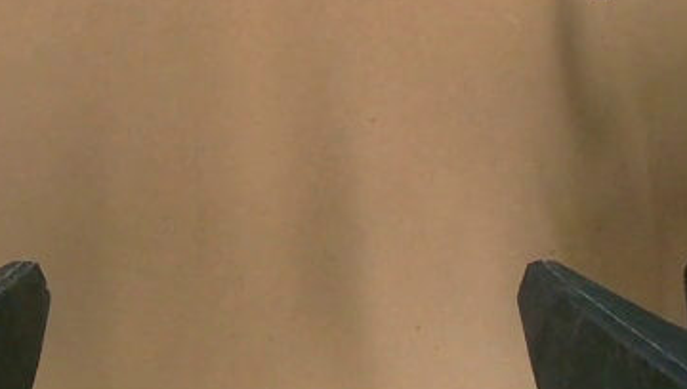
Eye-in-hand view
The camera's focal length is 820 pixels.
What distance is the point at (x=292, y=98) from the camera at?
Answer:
359 mm
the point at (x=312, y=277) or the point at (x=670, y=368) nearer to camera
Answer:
The point at (x=670, y=368)
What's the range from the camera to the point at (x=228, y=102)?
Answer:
358 mm
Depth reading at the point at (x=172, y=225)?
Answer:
351 mm
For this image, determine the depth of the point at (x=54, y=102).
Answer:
357 mm
